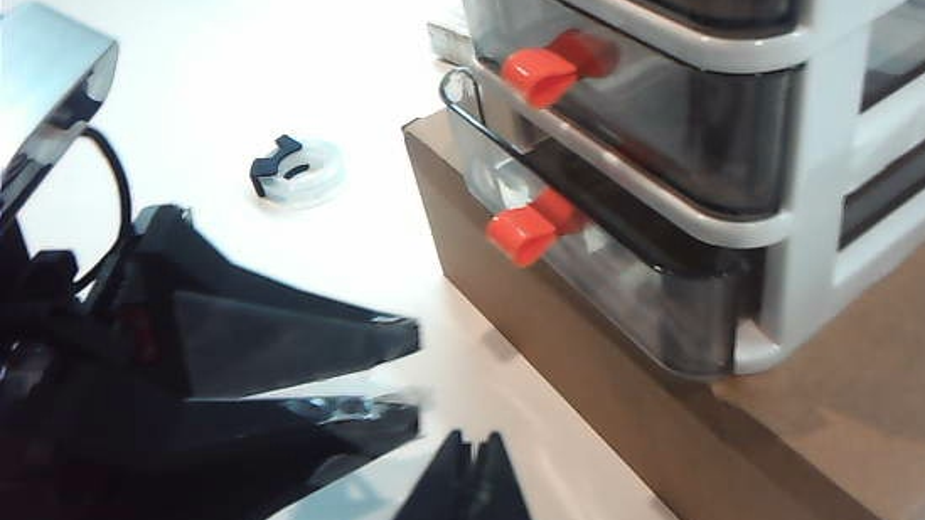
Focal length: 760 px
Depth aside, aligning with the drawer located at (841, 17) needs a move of 0.07 meters right and 0.03 meters up.
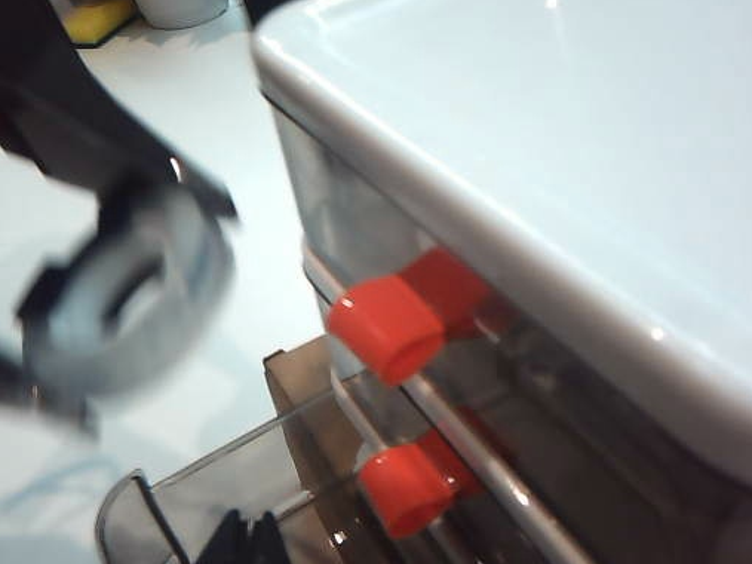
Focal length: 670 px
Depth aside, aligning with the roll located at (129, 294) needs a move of 0.03 meters left and 0.00 meters up.
